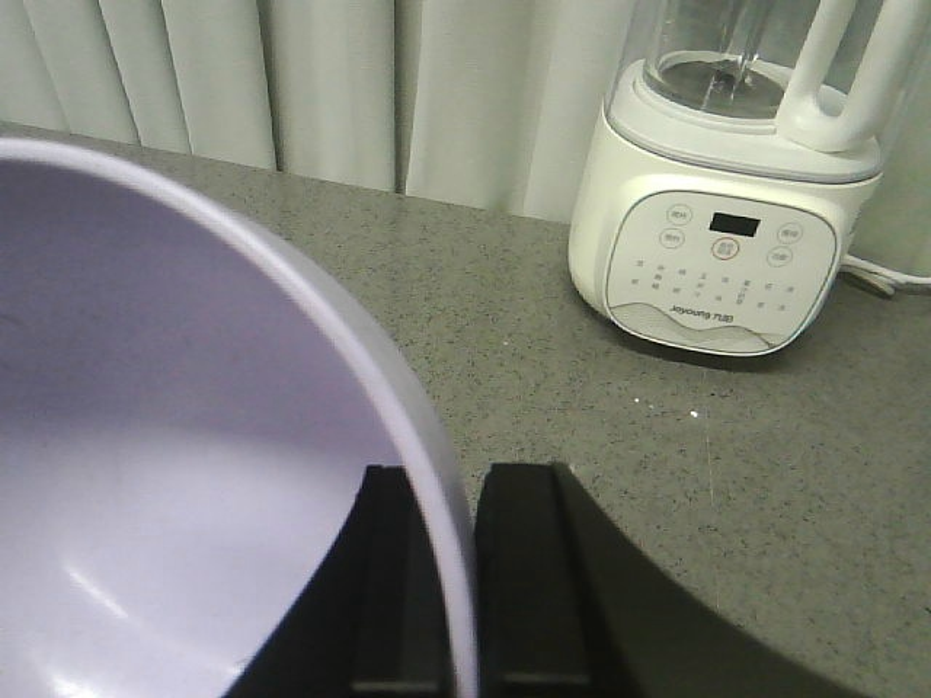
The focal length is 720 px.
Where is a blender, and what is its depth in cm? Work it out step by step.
Location: (748, 124)
Endpoints: (604, 106), (869, 197)
Apparent span = √((869 - 604)² + (197 - 106)²) = 280 px
True span ≈ 19.3 cm
Depth = focal length · true span / apparent span = 720 · 19.3 / 280 = 49.6 cm
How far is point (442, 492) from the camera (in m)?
0.088
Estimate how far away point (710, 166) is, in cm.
48.2
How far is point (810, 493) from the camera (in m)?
0.489
